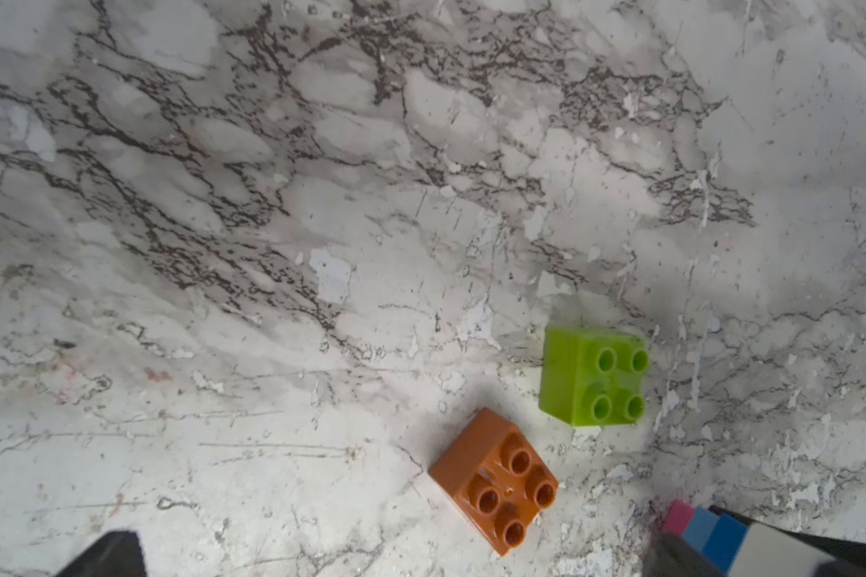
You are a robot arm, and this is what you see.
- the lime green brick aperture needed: 1.5 in
